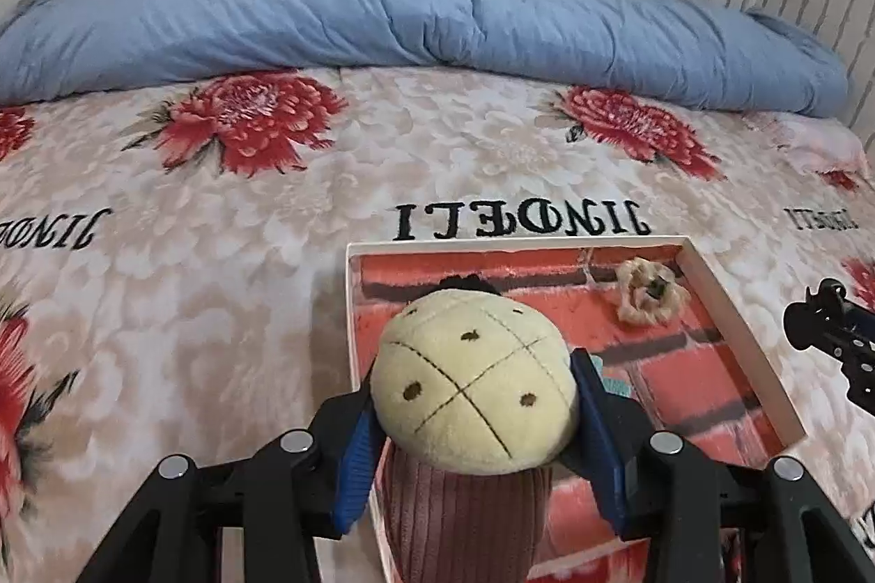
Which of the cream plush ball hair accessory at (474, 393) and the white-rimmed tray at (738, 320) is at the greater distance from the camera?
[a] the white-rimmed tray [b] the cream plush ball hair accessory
a

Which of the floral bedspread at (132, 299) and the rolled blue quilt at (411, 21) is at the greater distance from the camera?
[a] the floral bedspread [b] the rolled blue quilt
b

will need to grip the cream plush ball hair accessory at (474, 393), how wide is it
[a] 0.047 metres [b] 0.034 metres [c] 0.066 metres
a

